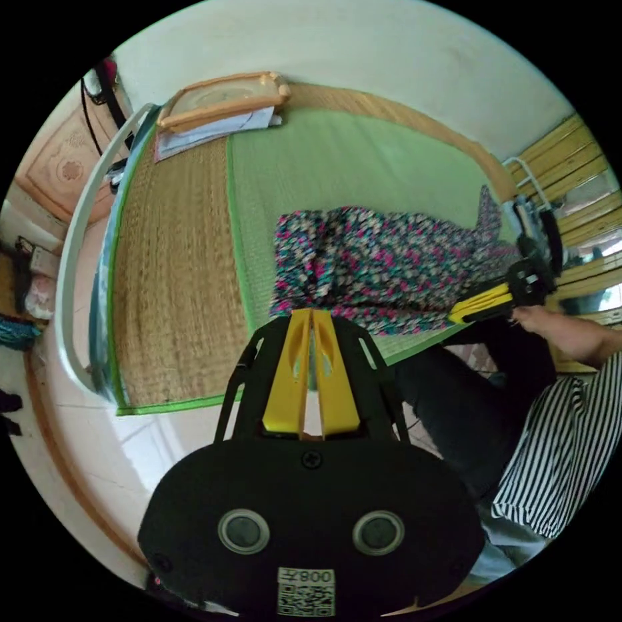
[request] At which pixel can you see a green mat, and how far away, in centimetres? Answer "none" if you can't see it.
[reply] (336, 166), 32 cm
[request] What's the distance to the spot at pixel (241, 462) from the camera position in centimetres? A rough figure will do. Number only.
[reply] 4
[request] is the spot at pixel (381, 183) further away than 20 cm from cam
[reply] Yes
